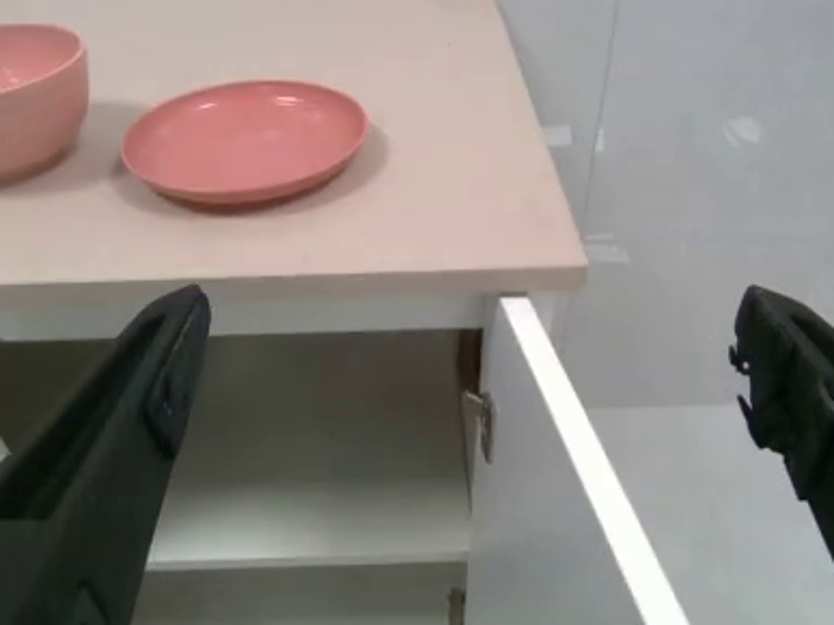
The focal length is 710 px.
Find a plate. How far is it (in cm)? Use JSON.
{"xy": [244, 143], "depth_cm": 50.5}
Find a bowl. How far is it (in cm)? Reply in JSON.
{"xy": [18, 106], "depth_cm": 43.7}
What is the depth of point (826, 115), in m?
0.971
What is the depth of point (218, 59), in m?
0.624
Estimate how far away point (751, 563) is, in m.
0.996
